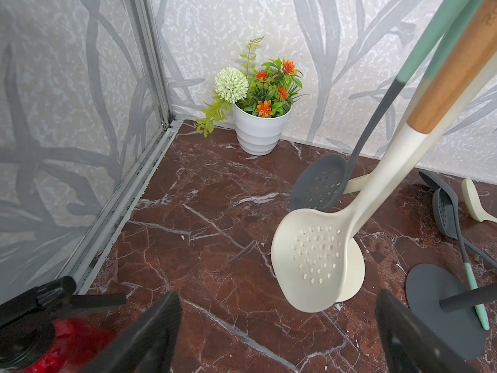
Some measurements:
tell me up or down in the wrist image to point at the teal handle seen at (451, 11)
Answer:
Up.
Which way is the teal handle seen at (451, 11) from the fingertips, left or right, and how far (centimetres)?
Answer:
Right: 10.4 centimeters.
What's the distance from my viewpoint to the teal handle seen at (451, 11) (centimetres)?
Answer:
About 13.0 centimeters.
